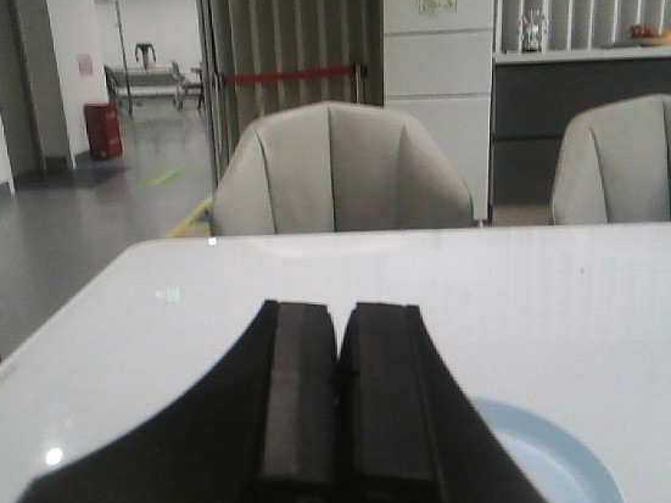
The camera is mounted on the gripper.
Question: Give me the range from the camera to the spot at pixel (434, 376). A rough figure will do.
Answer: 0.09m

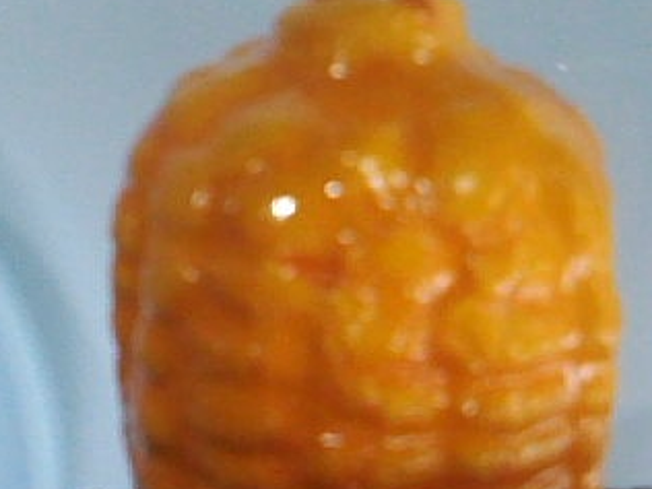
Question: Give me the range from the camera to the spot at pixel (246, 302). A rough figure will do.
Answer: 0.08m

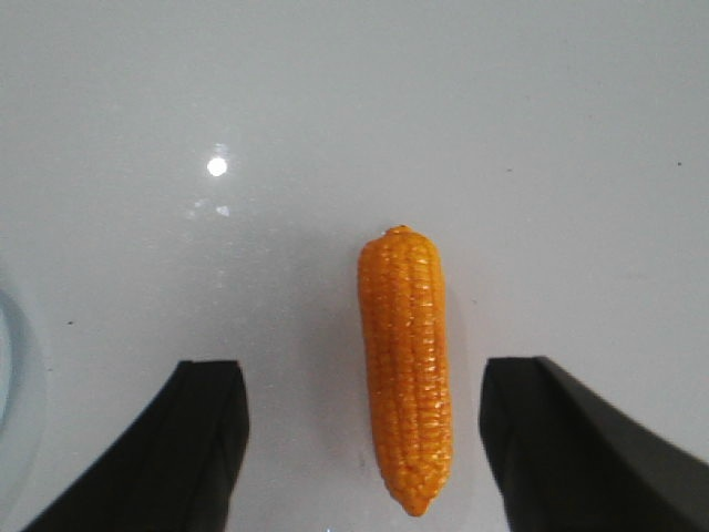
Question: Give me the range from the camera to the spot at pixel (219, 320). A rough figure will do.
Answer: 0.31m

